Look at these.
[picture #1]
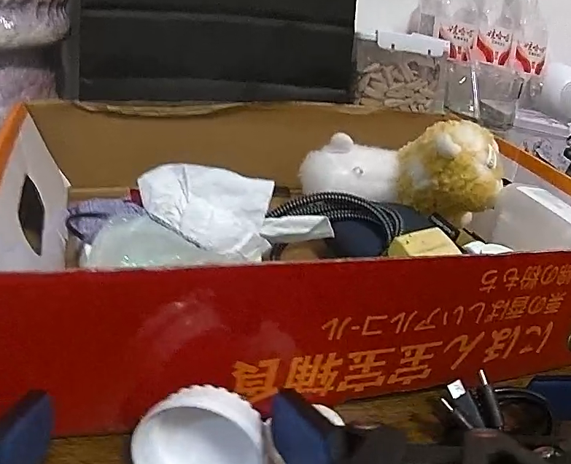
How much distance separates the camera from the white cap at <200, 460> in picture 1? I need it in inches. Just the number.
6.3
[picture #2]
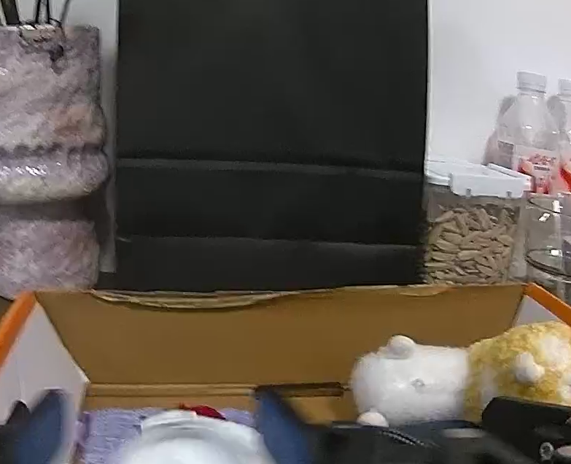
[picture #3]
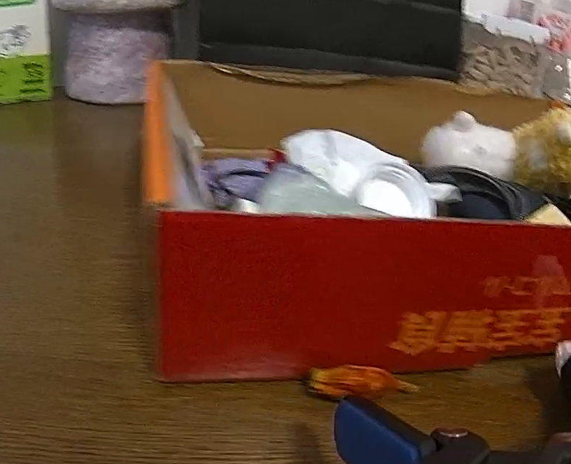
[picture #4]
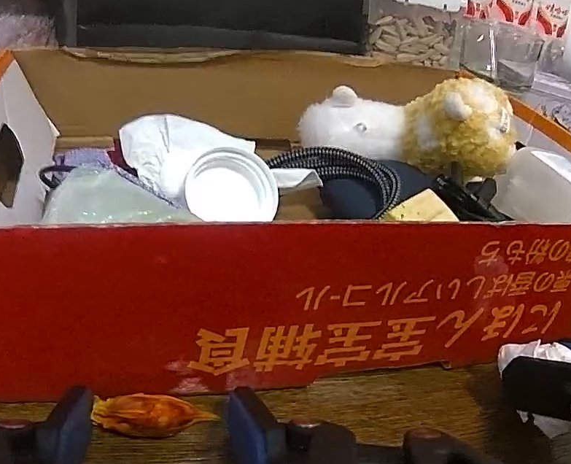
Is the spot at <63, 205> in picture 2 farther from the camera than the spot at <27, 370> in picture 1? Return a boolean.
true
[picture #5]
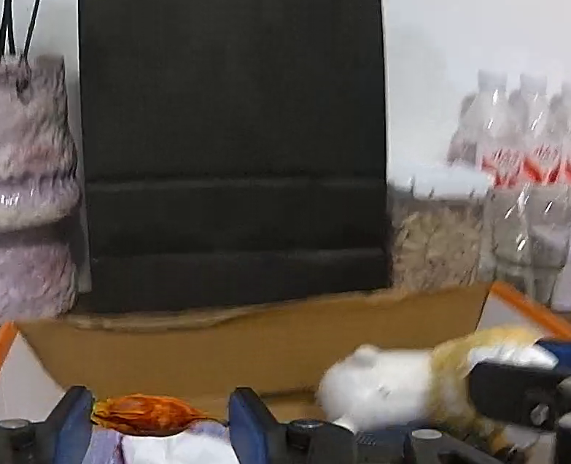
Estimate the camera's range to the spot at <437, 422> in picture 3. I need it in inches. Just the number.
7.6
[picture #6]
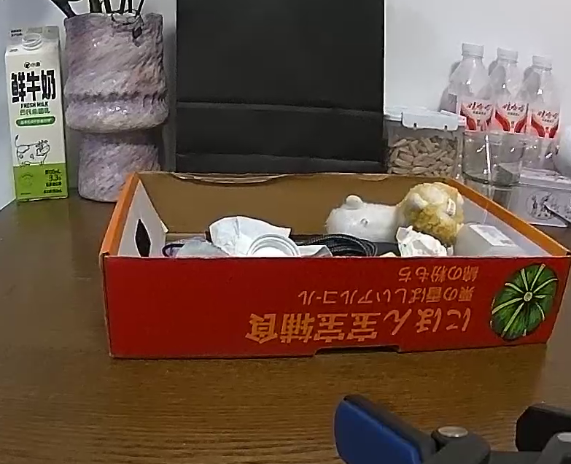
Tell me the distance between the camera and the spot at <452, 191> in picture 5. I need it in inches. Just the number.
19.0
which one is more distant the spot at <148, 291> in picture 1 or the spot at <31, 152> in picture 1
spot at <31, 152> in picture 1
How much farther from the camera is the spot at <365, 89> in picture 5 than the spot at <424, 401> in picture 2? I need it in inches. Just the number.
6.6
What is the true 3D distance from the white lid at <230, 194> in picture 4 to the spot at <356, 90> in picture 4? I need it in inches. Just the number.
7.4
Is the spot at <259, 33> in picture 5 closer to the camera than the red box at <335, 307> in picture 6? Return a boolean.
false
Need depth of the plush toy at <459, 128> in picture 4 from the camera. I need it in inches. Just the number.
11.1
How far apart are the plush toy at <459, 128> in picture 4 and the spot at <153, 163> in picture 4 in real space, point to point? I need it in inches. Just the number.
6.4
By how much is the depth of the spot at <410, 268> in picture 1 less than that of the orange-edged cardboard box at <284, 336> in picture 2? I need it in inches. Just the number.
5.9
